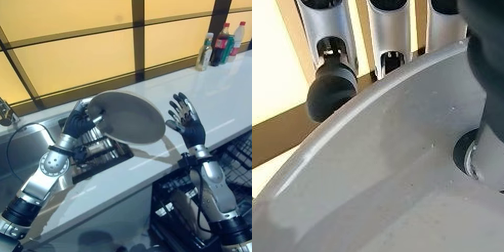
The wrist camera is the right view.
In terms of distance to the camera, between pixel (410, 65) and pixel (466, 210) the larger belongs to pixel (466, 210).
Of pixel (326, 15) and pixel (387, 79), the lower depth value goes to pixel (387, 79).
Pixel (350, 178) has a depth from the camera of 0.10 m.
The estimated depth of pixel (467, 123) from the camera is 0.11 m.
